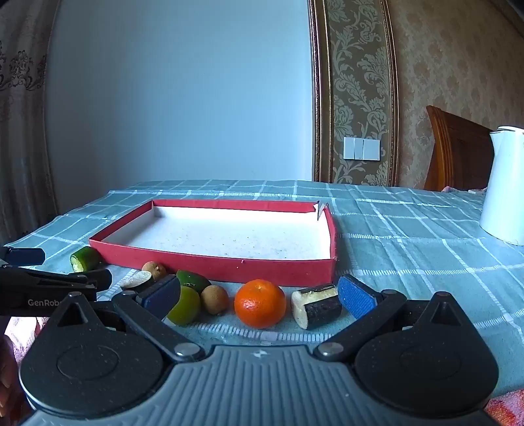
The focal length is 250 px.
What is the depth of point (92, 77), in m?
0.75
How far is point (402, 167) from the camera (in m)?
0.99
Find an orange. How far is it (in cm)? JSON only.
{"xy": [259, 303], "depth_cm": 18.5}
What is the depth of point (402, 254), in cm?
29.7
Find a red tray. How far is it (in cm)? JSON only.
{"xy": [229, 265], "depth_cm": 24.2}
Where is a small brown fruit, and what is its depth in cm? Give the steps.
Position in the image: (215, 299)
Edge pixels: (209, 285), (222, 313)
Apparent size = √((222 − 209)² + (313 − 285)²) = 31 px
Physical size ≈ 2.7 cm
Depth = focal length × physical size / apparent size = 250 × 2.7 / 31 = 21.8 cm
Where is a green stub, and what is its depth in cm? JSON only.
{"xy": [84, 259], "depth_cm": 25.0}
